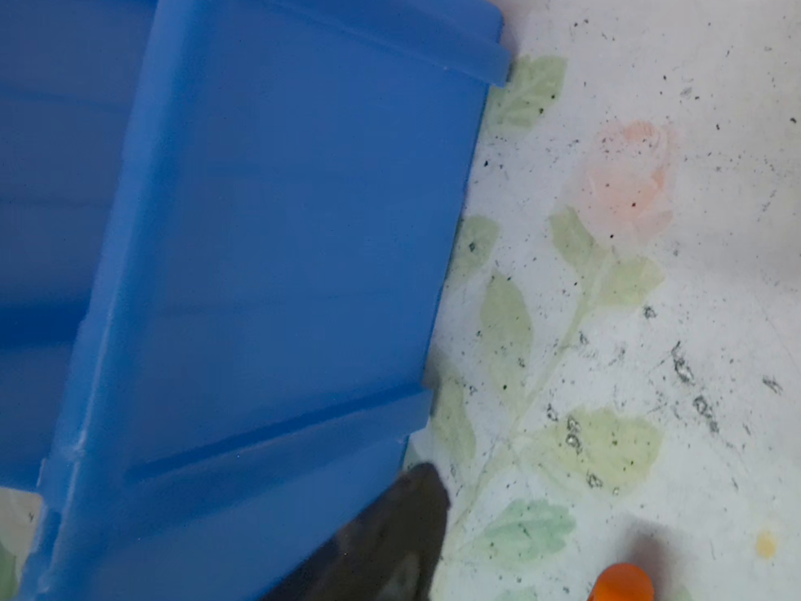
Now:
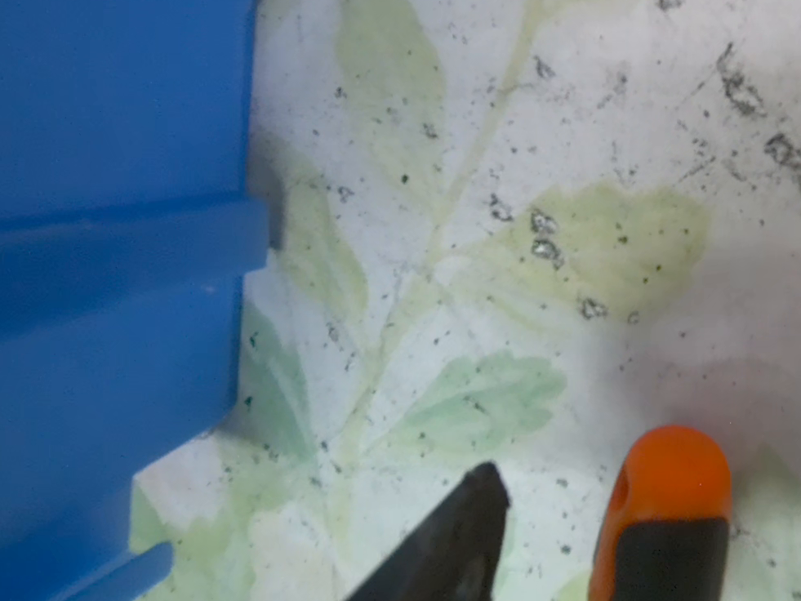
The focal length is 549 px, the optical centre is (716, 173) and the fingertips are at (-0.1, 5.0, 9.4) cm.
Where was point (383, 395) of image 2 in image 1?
[474, 514]
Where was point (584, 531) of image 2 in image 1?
out of view
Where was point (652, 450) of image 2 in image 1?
[615, 576]
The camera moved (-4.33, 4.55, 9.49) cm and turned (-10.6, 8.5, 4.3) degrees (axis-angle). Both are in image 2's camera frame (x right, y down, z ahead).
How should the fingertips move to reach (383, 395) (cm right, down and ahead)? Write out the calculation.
In image 1: (474, 514)
Lens distortion: small, but non-square pixels can throw off triangulation
Depth ≈ 12.8 cm
Right of the camera ≈ -7.8 cm
Down from the camera ≈ 4.8 cm
From the fingertips = (right, down, depth) - fingertips = (-7.8, 4.8, 12.8) - (-0.1, 5.0, 9.4) = (-7.7, -0.2, 3.4) cm
If I closed now, would that point be between the fingertips? no
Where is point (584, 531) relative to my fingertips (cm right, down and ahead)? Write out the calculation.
In image 1: out of view, so can't triangulate
Depth ≈ 12.4 cm
Right of the camera ≈ -3.0 cm
Down from the camera ≈ 7.5 cm
From the fingertips = (right, down, depth) - fingertips = (-3.0, 7.5, 12.4) - (-0.1, 5.0, 9.4) = (-2.9, 2.5, 3.0) cm
If I closed now, would that point be between the fingertips? no
